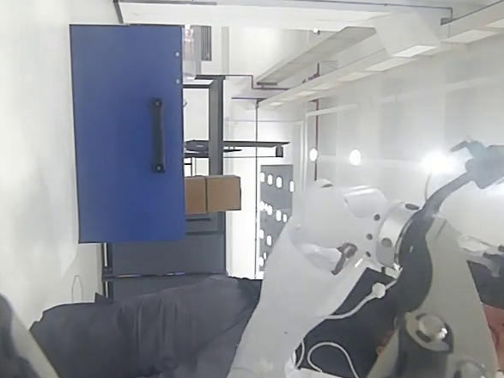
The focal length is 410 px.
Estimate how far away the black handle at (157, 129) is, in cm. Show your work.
Real size ~ 13.5 cm
Endpoints: (156, 98), (159, 172)
Size in pixels = sqrt((159 - 156)**2 + (172 - 98)**2) = 74 px
Distance from the camera = focal length * real size / size in pixels = 410 * 13.5 / 74 = 74.8 cm
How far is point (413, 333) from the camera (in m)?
0.08
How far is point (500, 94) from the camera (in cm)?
511.4
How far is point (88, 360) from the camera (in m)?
0.94
